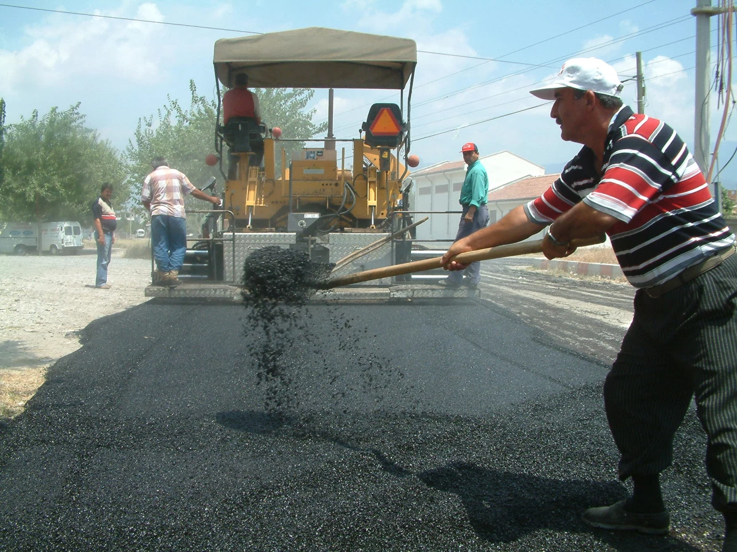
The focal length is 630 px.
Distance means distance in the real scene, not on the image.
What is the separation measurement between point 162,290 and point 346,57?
3.22 meters

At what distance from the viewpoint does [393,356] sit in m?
4.65

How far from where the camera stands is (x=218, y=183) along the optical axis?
69.4 ft

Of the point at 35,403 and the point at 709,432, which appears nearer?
the point at 709,432

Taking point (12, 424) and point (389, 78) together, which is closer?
point (12, 424)

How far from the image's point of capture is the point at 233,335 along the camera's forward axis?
5309 mm

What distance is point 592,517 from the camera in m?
2.30

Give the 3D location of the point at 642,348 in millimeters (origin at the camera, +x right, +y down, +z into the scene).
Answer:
(1002, 264, 2285)

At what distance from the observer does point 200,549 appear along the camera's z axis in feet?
6.94

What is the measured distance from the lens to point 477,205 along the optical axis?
272 inches

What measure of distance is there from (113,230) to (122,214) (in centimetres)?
4397

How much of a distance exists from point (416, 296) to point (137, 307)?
3.11 meters

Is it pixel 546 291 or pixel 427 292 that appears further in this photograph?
pixel 546 291

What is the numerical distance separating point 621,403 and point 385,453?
3.62 feet

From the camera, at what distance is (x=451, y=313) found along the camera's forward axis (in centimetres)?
644

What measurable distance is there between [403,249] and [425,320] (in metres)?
1.39

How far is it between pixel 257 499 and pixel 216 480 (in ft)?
0.88

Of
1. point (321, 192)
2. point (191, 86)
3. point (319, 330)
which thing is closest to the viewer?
point (319, 330)

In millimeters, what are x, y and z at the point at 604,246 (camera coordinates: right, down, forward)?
(8094, -1003, 21500)

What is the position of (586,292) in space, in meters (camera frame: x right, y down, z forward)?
(3.47, 0.26, 9.93)

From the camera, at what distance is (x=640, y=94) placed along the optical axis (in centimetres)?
2131

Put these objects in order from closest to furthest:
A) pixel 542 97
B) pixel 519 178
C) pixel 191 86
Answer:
1. pixel 542 97
2. pixel 191 86
3. pixel 519 178

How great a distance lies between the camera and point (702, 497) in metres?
2.50
